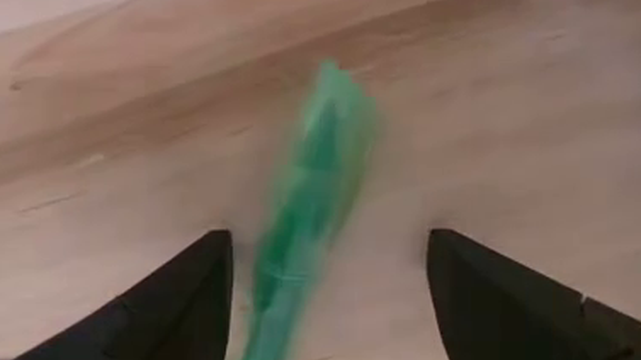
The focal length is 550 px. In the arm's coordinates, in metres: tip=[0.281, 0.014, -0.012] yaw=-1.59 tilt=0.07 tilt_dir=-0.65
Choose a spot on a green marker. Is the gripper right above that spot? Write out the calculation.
Green marker: at (298, 243)
Spot straight below the gripper: (334, 253)
Error right in the image ≈ -0.008 m
Error up in the image ≈ 0.003 m
Image right, in the arm's axes = (cos(yaw), sin(yaw)) = (cos(-1.59), sin(-1.59)) = (-0.019, -1.000)
Image up, in the arm's axes = (-sin(yaw), cos(yaw)) = (1.000, -0.019)
Move = error right × image right + error up × image up = -0.008 × (-0.019, -1.000) + 0.003 × (1.000, -0.019) = (0.003, 0.008) m
New position = tip + move = (0.281, 0.014) + (0.003, 0.008) = (0.284, 0.022) m
Length of the move = √(0.003² + 0.008²) = 0.009 m
Lined up (within 0.02 m)? 0.009 < 0.02, so yes
